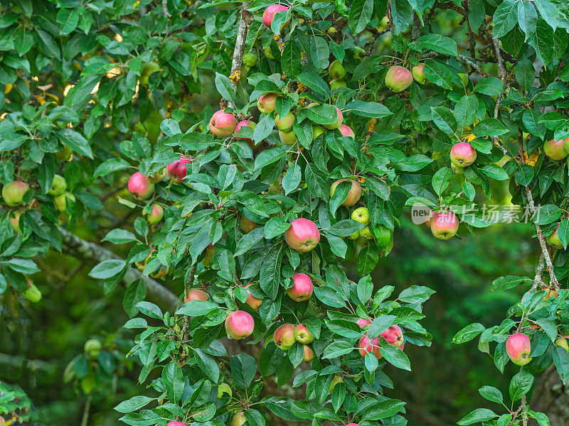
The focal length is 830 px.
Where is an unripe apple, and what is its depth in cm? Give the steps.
Position in the image: (302, 235)
Opposite edges: (284, 238), (319, 232)
Apparent size = sqrt((319 - 284)**2 + (238 - 232)**2) = 36 px
Actual size ~ 6.8 cm
Depth = focal length * actual size / apparent size = 830 * 6.8 / 36 = 156.8 cm
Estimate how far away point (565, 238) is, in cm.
176.0
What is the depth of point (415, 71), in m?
1.81
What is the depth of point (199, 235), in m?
1.63
